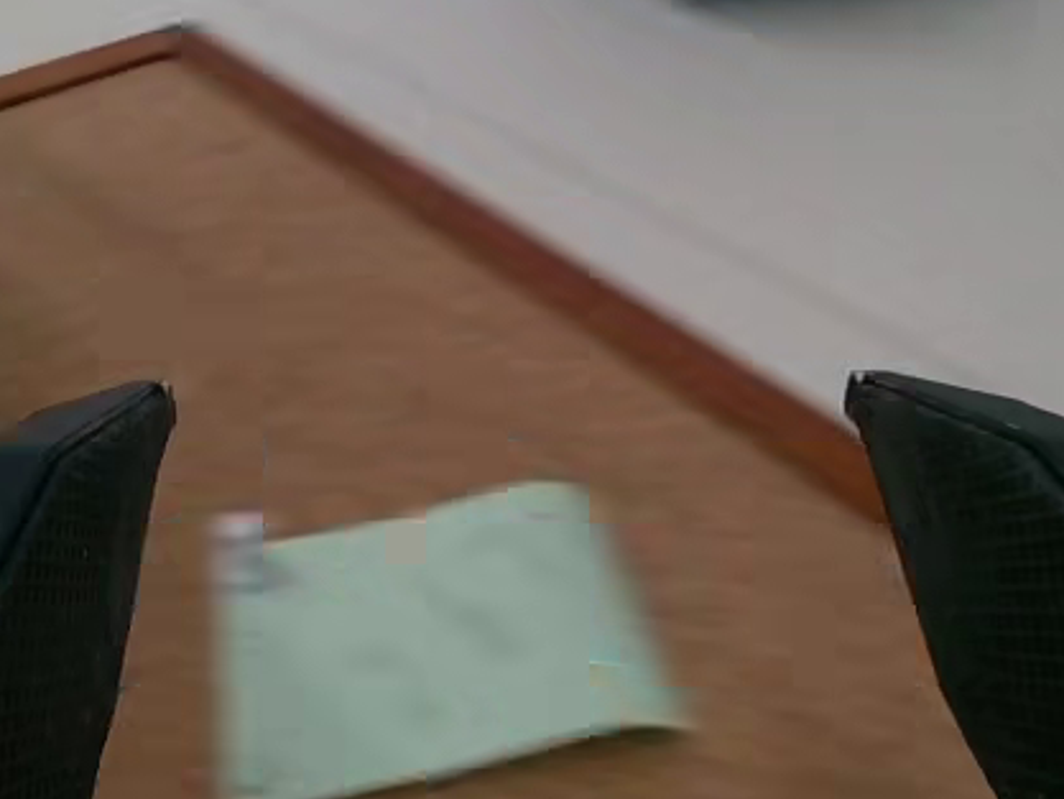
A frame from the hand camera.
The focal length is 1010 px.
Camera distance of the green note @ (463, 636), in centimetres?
17.0
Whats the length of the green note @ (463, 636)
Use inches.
2.8
